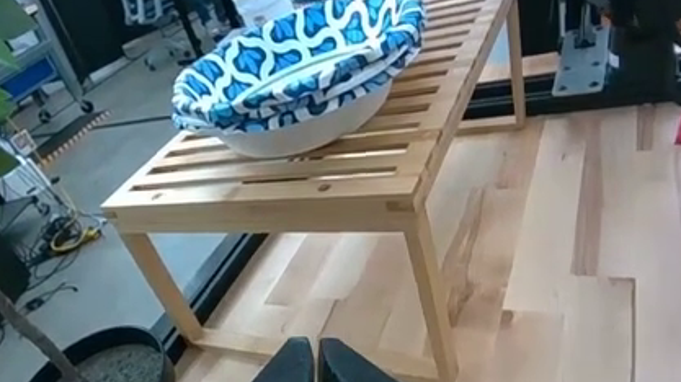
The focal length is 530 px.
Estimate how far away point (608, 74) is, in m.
0.589
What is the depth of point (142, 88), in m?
5.044
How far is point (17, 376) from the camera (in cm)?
213.3
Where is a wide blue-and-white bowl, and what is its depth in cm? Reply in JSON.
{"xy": [329, 36], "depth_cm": 42.3}
